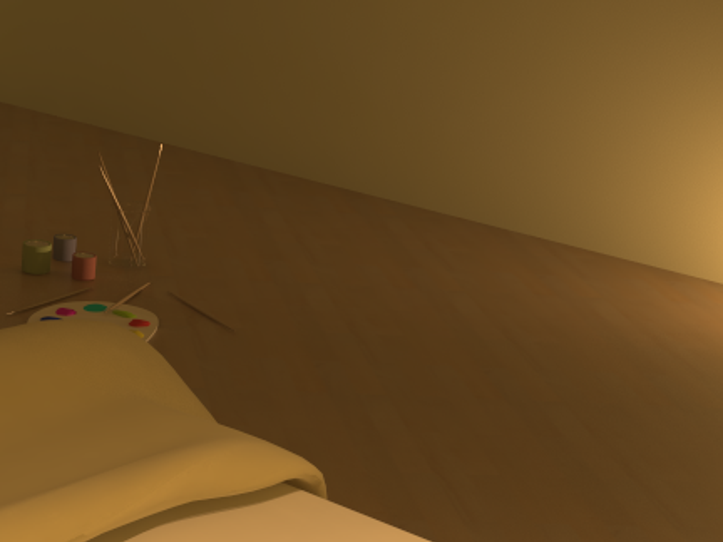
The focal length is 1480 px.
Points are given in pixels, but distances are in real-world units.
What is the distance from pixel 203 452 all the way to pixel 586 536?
3.86 ft

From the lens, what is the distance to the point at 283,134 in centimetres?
514

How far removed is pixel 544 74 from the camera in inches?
180

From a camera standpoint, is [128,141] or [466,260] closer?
[466,260]

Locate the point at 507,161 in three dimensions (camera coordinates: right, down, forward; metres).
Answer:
(0.45, -0.34, 4.68)

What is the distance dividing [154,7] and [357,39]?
0.88 metres

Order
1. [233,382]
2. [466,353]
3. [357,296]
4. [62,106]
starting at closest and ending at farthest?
[233,382]
[466,353]
[357,296]
[62,106]

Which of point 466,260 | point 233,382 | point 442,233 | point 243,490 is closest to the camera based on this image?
point 243,490

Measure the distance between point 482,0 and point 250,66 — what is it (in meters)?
0.94

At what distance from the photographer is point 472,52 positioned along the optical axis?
4688 mm

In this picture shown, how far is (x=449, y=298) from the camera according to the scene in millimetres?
3915

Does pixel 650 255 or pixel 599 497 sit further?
pixel 650 255

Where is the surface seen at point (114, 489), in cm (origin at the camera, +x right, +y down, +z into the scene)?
(-25, 22, 149)

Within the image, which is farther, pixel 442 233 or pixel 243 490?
pixel 442 233

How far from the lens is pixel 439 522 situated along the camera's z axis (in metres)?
2.59

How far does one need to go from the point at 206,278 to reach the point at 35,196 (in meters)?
0.90

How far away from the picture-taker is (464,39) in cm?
470

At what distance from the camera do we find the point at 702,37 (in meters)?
4.29

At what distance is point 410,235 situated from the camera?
4.52 m

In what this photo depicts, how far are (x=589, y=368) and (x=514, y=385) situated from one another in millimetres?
259

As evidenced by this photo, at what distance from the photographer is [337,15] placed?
4.94 metres

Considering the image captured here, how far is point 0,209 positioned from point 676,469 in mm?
2198

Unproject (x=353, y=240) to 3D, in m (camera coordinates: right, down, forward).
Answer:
(-0.02, -0.09, 4.39)
